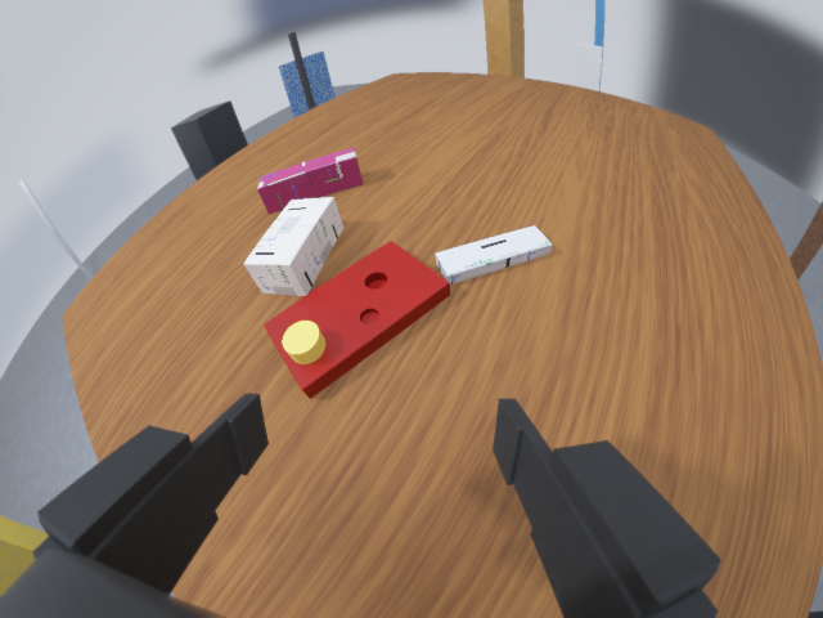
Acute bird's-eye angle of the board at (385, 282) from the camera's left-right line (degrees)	39°
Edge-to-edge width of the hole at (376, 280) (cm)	1.5 cm
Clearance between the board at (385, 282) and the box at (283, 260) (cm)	1.1 cm
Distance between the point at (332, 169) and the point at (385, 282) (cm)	15.6 cm
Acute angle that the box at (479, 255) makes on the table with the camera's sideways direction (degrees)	17°
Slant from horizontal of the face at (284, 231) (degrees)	0°
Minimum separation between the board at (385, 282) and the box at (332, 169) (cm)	12.0 cm
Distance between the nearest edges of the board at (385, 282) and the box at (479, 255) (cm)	0.4 cm
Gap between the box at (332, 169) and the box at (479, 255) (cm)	14.8 cm
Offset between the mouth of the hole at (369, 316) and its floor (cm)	0.4 cm
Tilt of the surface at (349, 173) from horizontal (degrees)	90°
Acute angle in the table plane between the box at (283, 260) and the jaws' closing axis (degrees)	78°
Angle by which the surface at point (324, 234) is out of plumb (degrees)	0°
